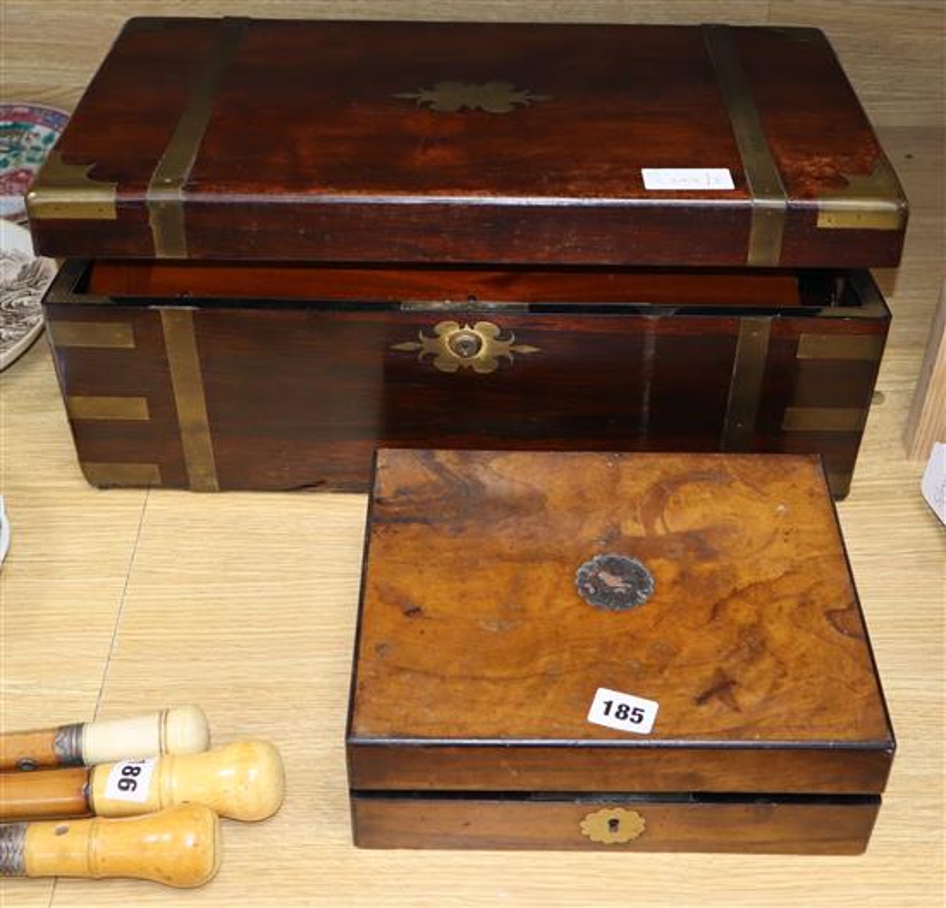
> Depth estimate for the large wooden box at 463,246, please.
1.337m
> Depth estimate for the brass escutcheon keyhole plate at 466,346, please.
1.363m
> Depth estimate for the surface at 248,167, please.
1.345m
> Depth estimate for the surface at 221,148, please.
1.360m
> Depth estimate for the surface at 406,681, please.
1.211m
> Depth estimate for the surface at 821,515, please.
1.300m
